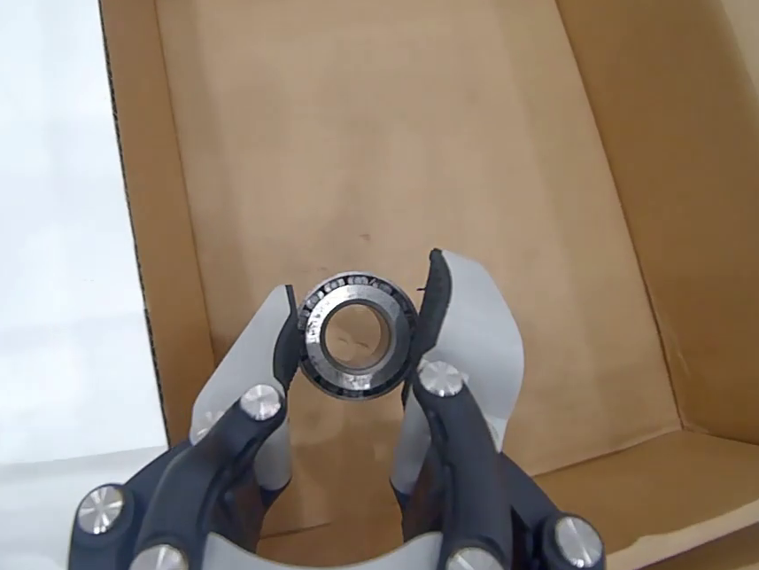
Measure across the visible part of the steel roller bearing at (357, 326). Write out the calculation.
Real size ≈ 3.5 cm
Endpoints: (357, 272), (357, 399)
Size in pixels = 399 - 272 = 127 px
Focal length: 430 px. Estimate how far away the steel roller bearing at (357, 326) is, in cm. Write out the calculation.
Distance = focal length × real size / size in pixels = 430 × 3.5 / 127 = 11.9 cm
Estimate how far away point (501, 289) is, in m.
0.183
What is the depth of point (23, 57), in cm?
20.0
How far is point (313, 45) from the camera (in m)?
0.196
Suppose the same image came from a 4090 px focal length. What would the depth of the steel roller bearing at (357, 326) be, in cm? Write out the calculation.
Distance = focal length × real size / size in pixels = 4090 × 3.5 / 127 = 112.7 cm
